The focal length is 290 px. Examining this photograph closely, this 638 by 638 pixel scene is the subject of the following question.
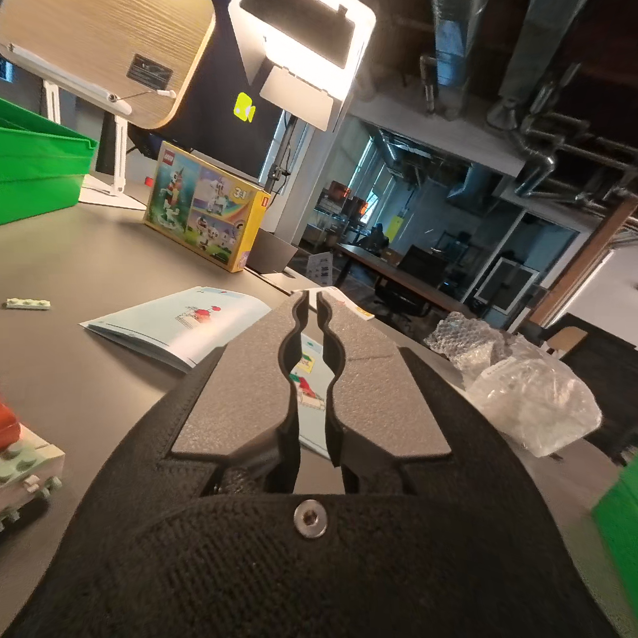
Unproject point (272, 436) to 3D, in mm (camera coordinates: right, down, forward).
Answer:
(-11, 28, 69)

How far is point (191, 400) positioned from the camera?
0.08 meters

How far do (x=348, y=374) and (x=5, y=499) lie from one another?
147 millimetres

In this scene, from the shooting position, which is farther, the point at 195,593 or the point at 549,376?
the point at 549,376

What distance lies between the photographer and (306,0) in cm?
44.0

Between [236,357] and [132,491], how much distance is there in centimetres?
4.2

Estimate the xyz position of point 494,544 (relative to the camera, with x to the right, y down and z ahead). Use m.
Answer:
(0.028, 0.037, 0.048)

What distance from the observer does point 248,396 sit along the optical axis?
0.256ft

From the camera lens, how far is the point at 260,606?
0.134 ft

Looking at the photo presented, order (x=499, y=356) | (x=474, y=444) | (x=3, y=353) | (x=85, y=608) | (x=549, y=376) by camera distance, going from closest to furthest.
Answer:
(x=85, y=608) → (x=474, y=444) → (x=3, y=353) → (x=549, y=376) → (x=499, y=356)

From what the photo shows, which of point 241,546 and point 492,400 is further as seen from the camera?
point 492,400

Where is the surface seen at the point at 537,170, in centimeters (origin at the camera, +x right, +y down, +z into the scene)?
(306.1, -208.8, 411.9)

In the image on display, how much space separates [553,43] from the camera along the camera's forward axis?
2.42 metres

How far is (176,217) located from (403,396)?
20.85 inches

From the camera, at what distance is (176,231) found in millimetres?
498

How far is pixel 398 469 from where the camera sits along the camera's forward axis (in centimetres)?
6.2

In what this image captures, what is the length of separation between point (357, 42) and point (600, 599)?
725 millimetres

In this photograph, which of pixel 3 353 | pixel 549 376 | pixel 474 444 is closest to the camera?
pixel 474 444

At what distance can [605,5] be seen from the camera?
2.56m

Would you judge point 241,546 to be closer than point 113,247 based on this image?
Yes

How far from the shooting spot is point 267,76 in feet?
2.36

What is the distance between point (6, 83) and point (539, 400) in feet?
11.03

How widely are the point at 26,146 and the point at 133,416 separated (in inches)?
12.41
